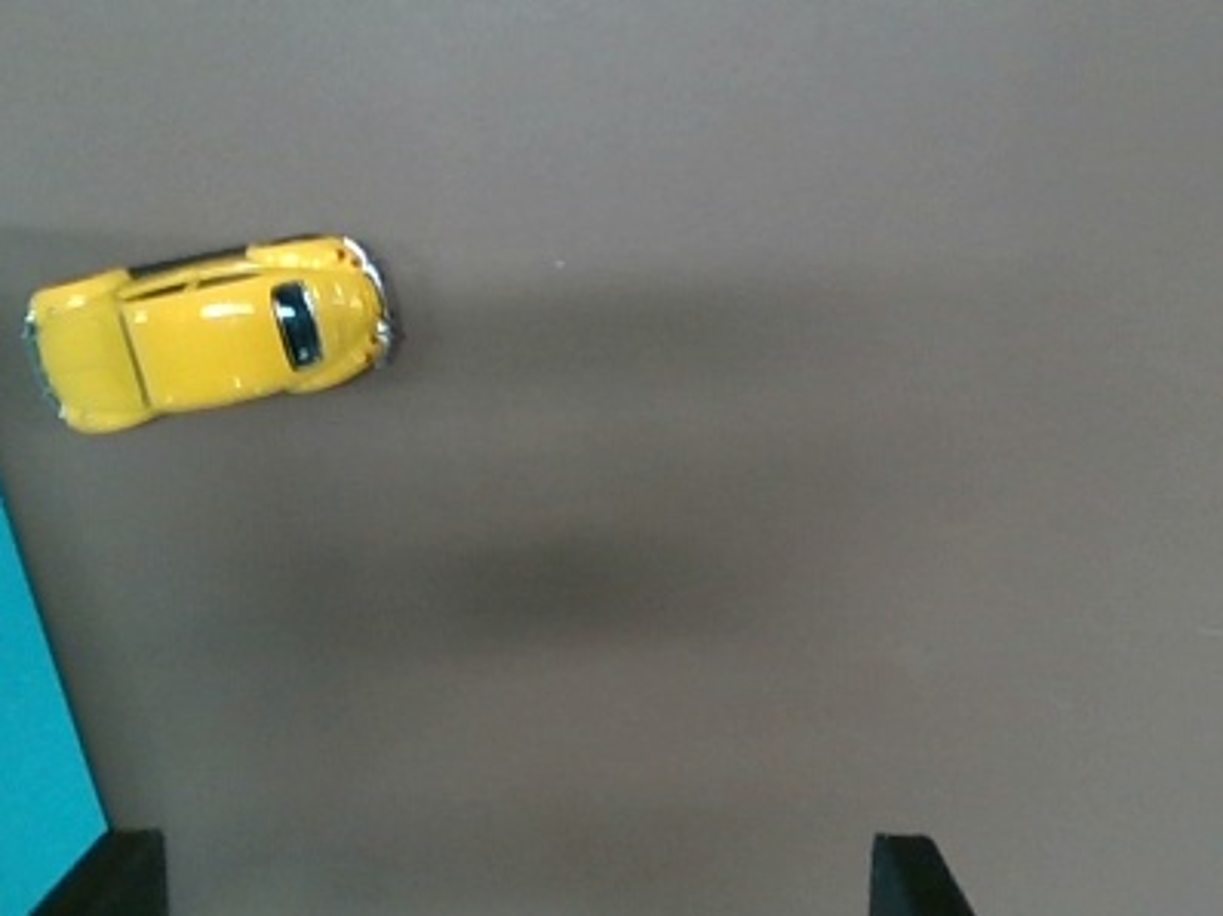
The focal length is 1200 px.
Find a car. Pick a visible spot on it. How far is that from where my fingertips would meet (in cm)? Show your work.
Where the fingertips would meet: pixel (524, 860), depth ≈ 16.4 cm
Car: pixel (207, 339), depth ≈ 35.3 cm
Ahead = object depth - fingertip depth = 35.3 - 16.4 = 18.9 cm
Right of the fingertips ≈ -10.6 cm
Down from the fingertips ≈ -8.3 cm
Total distance = sqrt(ahead^2 + right^2 + down^2) = sqrt(18.9^2 + (-10.6)^2 + (-8.3)^2) = 23.2 cm
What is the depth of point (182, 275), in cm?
35.8
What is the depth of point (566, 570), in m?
0.409
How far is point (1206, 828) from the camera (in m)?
0.447
